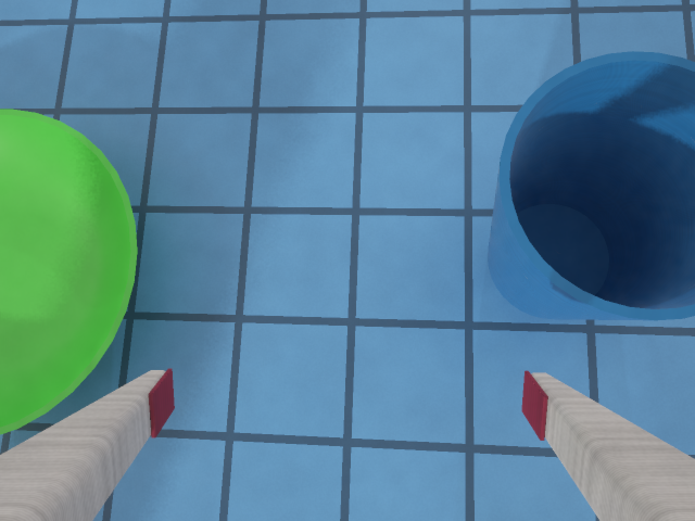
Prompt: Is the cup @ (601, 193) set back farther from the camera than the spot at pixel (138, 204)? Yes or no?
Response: No

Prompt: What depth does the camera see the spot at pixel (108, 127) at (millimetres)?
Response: Depth: 298 mm.

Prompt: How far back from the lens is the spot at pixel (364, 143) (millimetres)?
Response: 283 mm or so.

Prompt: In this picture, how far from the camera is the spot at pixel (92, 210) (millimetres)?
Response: 278 mm.

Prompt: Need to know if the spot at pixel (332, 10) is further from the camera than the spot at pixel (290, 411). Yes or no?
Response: Yes

